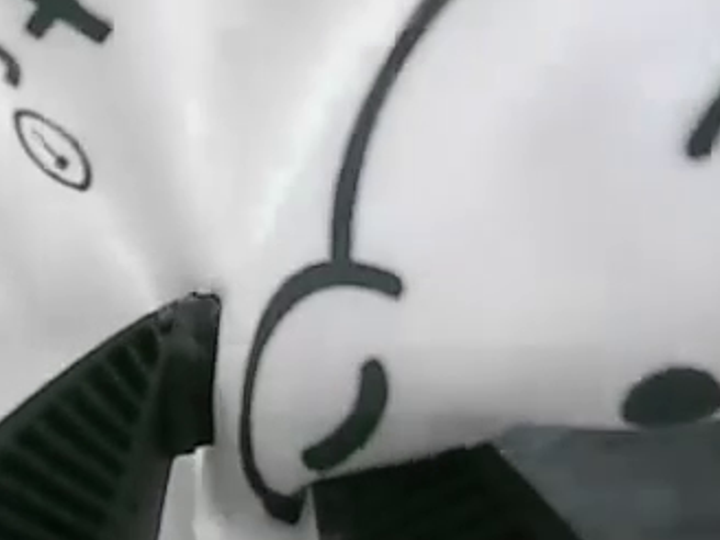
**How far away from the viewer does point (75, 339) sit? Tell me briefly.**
Measured from the camera, point (75, 339) is 14.9 centimetres away.

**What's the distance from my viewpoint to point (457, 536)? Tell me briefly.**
Looking through the camera, point (457, 536) is about 9.4 centimetres away.

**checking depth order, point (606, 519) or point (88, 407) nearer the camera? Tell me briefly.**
Of point (606, 519) and point (88, 407), the one in front from the camera's view is point (88, 407).

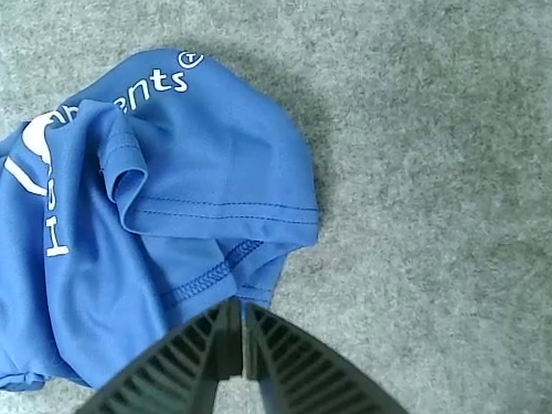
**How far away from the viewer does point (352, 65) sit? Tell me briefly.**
Measured from the camera, point (352, 65) is 26.4 centimetres away.

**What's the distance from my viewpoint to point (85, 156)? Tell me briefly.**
Looking through the camera, point (85, 156) is about 20.9 centimetres away.

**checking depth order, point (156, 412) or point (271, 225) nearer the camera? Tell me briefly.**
Of point (156, 412) and point (271, 225), the one in front from the camera's view is point (156, 412).

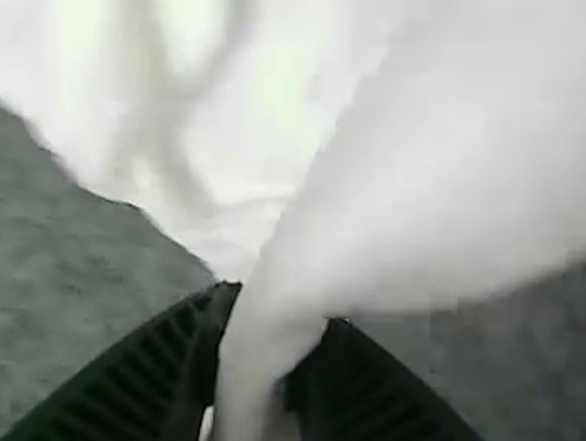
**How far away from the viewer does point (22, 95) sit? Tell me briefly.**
Measured from the camera, point (22, 95) is 20.2 centimetres away.

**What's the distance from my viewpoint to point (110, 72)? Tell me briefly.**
Looking through the camera, point (110, 72) is about 20.0 centimetres away.

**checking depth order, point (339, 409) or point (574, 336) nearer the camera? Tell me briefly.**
Of point (339, 409) and point (574, 336), the one in front from the camera's view is point (339, 409).

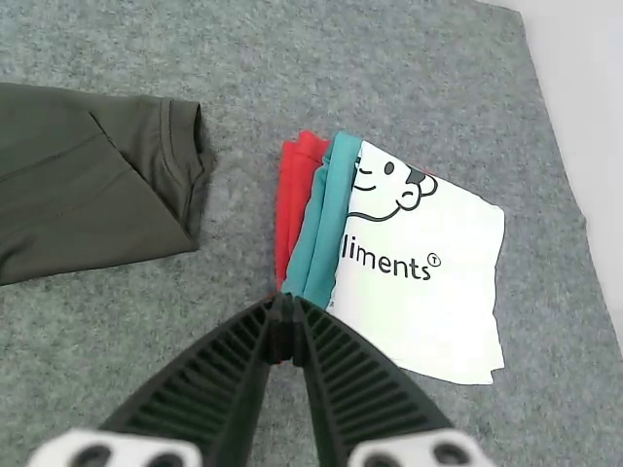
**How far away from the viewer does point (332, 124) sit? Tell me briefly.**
Measured from the camera, point (332, 124) is 41.0 centimetres away.

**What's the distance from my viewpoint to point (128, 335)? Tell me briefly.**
Looking through the camera, point (128, 335) is about 29.0 centimetres away.

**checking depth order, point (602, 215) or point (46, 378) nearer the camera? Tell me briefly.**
Of point (602, 215) and point (46, 378), the one in front from the camera's view is point (46, 378).

